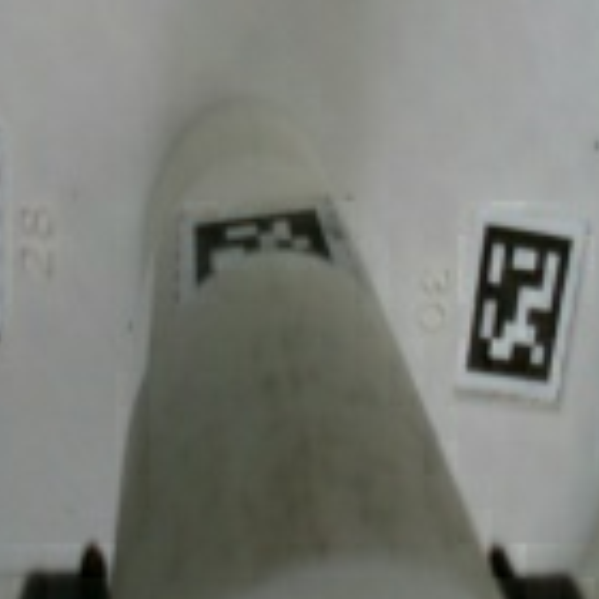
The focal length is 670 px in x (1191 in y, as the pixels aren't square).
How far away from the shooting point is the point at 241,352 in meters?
0.07

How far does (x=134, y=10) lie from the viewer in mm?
128

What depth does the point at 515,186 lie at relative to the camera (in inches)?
5.91

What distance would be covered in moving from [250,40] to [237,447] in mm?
77

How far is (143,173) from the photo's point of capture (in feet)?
0.44

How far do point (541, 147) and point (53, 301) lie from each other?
0.345 feet

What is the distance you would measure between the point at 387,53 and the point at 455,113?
0.02m

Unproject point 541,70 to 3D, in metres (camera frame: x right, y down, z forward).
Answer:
(0.051, -0.027, 0.145)

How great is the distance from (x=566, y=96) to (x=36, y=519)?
0.413ft

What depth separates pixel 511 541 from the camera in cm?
17.0

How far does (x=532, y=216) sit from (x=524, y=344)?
0.057 feet

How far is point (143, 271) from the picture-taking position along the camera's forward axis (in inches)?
5.48

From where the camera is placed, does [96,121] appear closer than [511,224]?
Yes

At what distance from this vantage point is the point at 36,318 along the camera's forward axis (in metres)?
0.14

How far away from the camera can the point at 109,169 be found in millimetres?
134

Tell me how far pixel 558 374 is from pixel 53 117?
0.12 meters

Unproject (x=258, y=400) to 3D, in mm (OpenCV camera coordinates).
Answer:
(-4, 6, 69)

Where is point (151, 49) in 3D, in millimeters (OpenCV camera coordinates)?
(-29, -28, 130)

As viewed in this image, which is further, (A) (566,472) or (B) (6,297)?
(A) (566,472)

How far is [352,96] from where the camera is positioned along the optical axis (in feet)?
0.46
